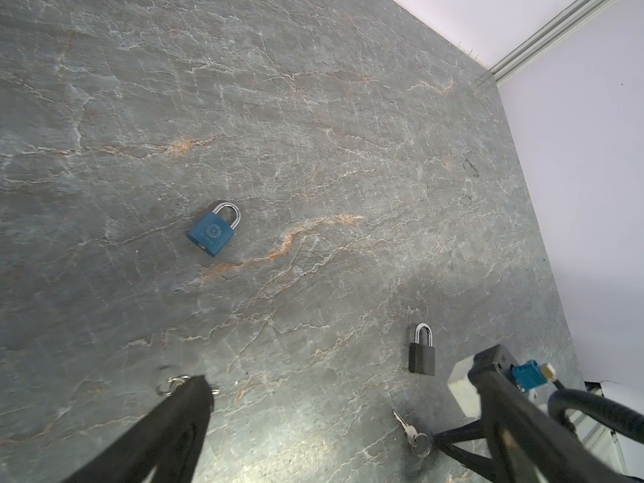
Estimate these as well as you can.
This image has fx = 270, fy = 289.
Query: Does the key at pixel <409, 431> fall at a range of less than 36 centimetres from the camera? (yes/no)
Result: yes
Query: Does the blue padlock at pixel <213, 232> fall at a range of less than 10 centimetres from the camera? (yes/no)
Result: no
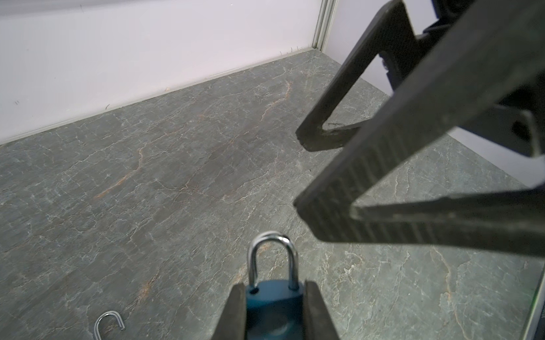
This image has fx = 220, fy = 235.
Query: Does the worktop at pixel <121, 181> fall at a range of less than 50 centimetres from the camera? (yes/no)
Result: yes
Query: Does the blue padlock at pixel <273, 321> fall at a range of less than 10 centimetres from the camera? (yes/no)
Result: yes
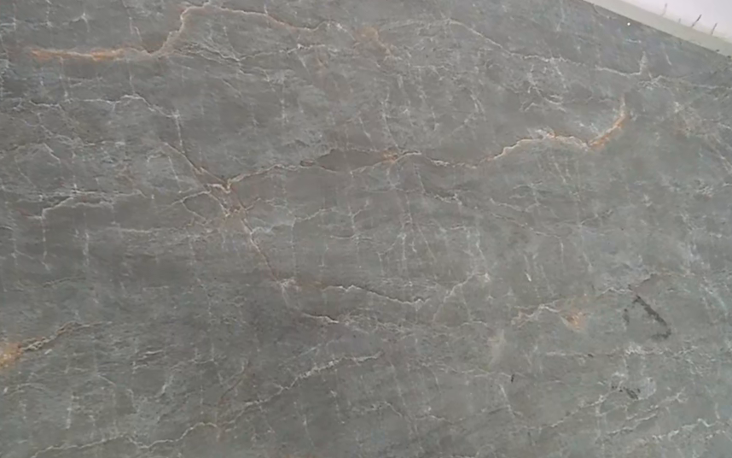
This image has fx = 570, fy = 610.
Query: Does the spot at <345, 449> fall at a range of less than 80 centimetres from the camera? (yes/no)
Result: yes
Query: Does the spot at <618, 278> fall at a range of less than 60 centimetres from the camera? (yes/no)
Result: yes
